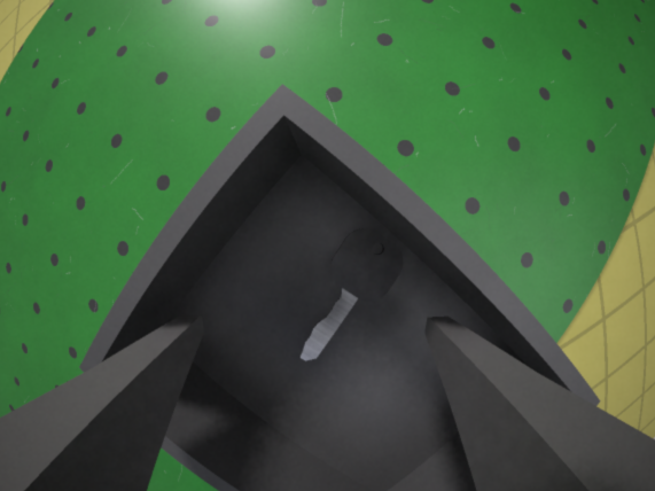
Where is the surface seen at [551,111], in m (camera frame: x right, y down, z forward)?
(0.096, -0.058, 0.109)

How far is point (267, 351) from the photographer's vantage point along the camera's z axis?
0.113 meters

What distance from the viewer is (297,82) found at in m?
0.111

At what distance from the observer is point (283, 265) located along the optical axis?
11.1 cm

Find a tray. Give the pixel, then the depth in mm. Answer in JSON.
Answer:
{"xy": [264, 306], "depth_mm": 112}

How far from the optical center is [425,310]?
0.364ft

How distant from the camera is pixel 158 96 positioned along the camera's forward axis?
112 mm

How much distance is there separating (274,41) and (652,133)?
0.654ft

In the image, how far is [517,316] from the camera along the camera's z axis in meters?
0.070

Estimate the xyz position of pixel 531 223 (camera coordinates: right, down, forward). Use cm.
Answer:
(8.1, -0.9, 11.2)

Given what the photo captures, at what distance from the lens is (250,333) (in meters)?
0.113

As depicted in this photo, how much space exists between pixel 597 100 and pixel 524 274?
3.79 inches

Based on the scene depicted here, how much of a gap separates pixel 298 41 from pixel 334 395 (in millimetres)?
136

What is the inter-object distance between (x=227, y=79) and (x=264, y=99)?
18mm

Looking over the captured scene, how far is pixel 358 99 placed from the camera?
0.111 meters
